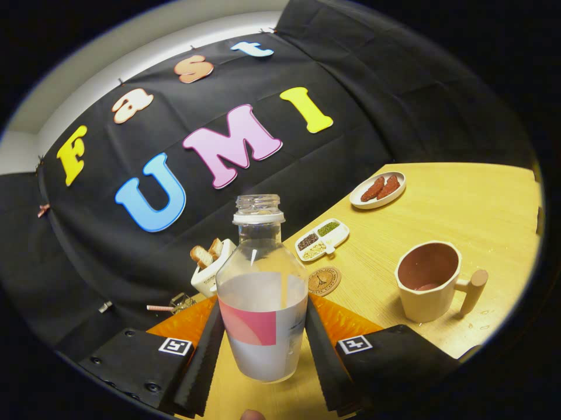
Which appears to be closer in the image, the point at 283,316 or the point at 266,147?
the point at 283,316

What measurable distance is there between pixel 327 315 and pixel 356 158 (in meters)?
0.909

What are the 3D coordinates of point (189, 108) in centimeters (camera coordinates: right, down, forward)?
(-38.4, -51.6, 64.8)

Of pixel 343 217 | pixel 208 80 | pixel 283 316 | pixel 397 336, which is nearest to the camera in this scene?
pixel 397 336

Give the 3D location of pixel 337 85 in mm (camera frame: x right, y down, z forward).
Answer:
(339, -815, 826)

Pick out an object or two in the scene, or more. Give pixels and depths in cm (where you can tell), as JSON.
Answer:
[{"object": "table", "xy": [449, 198]}, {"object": "round brown coaster", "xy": [324, 280], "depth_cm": 36.9}, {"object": "white square holder", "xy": [209, 271], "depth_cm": 37.4}, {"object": "cream cup", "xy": [428, 282]}, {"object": "white oval plate", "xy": [377, 189], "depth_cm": 59.1}]

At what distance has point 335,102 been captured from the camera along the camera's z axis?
82.1 cm

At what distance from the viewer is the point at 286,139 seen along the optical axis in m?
0.759

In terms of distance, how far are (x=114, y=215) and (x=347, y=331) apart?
91.0cm

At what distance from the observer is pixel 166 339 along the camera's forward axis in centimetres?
6.0

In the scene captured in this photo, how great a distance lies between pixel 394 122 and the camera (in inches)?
31.66

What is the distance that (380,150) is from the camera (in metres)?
0.912

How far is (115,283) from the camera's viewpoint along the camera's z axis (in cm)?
58.8

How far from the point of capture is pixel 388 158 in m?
0.934

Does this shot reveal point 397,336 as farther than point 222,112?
No

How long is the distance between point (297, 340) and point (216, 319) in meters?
0.064

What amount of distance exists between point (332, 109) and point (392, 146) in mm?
423

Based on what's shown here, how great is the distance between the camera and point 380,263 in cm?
33.6
